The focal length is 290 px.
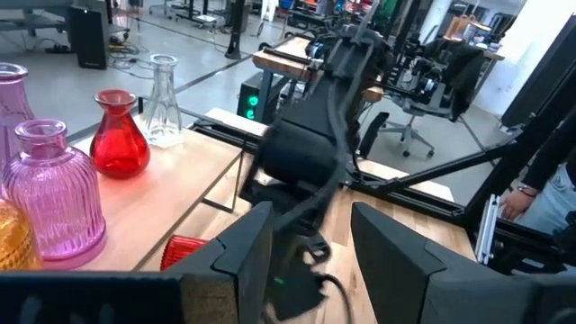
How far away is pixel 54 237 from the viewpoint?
0.239m

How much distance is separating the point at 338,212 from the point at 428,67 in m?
1.923

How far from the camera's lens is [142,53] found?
3.704 meters

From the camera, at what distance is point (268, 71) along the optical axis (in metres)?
1.841

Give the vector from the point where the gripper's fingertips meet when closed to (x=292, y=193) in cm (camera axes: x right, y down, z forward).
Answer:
(-0.8, 0.7, 15.4)

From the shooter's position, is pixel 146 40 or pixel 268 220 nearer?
pixel 268 220

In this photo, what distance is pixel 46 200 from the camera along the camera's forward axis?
0.729 ft

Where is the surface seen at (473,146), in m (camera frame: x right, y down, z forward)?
(2.312, -0.230, 3.634)

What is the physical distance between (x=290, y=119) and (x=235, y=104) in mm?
2977

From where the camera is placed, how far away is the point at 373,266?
86 millimetres

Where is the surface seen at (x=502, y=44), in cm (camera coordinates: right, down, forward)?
(325.6, -183.6, 440.8)

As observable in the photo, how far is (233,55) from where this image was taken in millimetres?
4560

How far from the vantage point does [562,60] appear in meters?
3.562

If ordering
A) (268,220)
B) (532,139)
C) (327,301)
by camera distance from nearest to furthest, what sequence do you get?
(268,220), (327,301), (532,139)

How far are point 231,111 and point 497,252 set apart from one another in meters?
2.632

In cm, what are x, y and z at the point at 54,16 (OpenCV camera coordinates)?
(-258.1, -162.3, 316.5)

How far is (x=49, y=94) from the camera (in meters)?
2.405

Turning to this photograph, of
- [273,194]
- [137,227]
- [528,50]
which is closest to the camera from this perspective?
[273,194]

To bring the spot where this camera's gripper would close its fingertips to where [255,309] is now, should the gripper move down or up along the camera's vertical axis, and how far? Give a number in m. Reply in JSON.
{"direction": "down", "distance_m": 0.018}

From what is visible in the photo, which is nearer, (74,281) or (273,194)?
(74,281)

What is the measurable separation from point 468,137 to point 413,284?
4517 mm

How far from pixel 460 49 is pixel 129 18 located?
4.607m

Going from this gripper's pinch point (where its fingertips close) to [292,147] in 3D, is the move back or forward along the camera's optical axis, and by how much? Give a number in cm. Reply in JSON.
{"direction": "forward", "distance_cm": 14.3}

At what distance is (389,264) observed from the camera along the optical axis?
0.076 metres

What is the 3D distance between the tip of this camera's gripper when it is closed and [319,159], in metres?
0.141

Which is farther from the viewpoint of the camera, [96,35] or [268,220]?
[96,35]

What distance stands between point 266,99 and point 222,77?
6.263 feet
